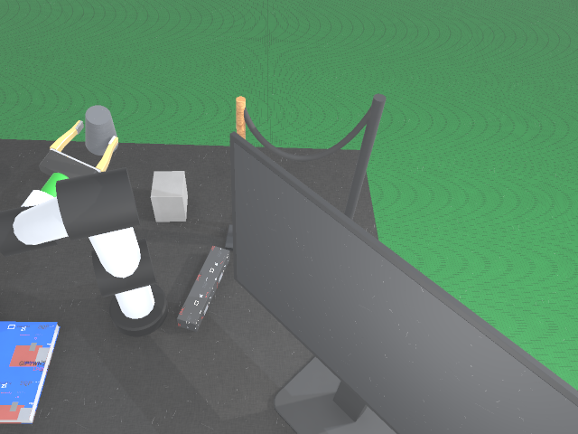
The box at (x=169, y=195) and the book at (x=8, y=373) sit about 47.3 centimetres from each other.
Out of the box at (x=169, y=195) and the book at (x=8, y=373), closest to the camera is the book.
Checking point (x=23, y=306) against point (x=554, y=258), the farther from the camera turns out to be point (x=554, y=258).
